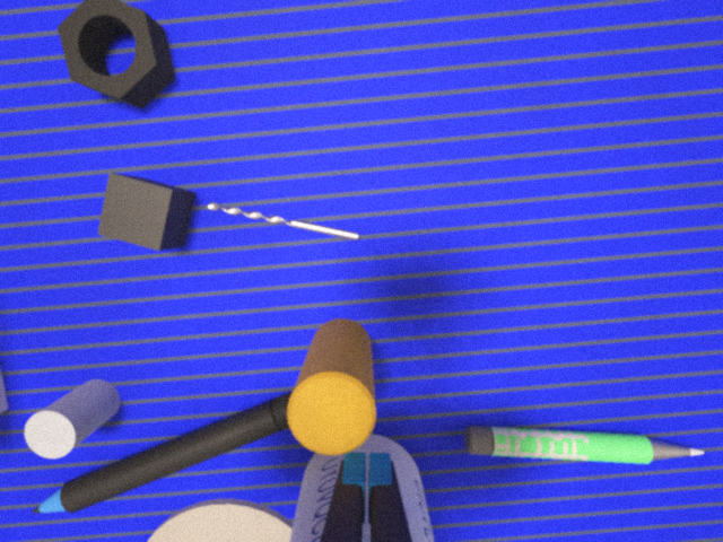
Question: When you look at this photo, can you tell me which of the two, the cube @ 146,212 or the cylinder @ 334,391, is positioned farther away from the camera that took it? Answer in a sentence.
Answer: The cube is farther.

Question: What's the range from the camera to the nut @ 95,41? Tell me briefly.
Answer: 164 millimetres from the camera.

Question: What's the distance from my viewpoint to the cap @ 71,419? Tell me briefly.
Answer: Approximately 163 millimetres.

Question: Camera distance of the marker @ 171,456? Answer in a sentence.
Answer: Its depth is about 182 millimetres.

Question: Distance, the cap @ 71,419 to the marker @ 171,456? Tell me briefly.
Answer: Close to 41 millimetres.

